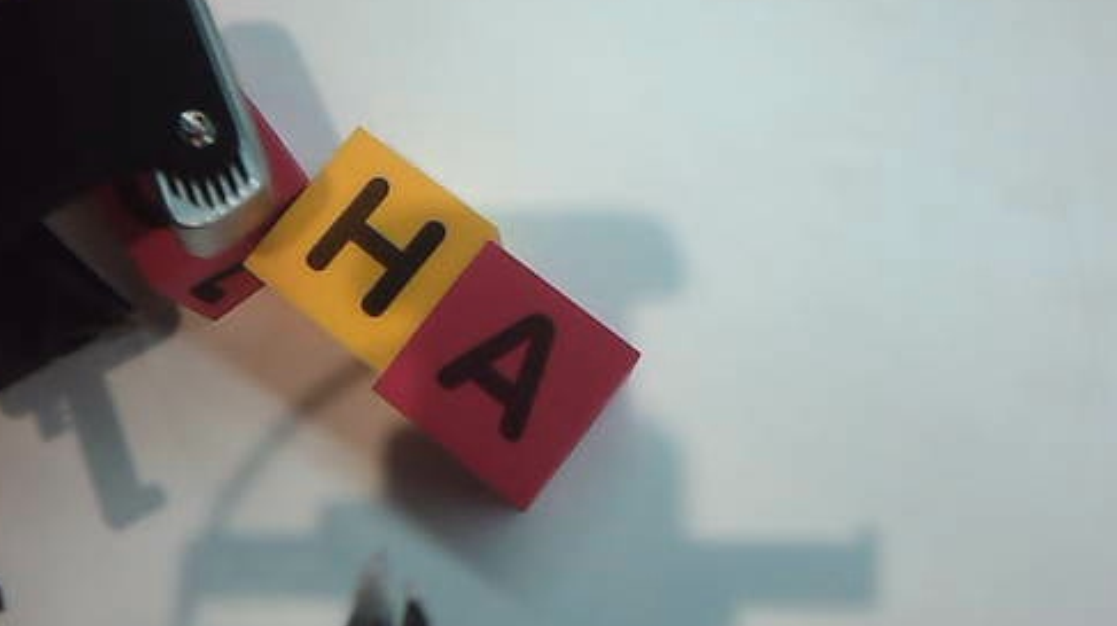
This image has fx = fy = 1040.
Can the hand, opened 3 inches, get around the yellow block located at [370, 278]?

yes

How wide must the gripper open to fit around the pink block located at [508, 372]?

approximately 2.0 inches

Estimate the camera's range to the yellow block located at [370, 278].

approximately 11.0 inches

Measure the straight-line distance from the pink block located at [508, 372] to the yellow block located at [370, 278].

approximately 1.8 inches

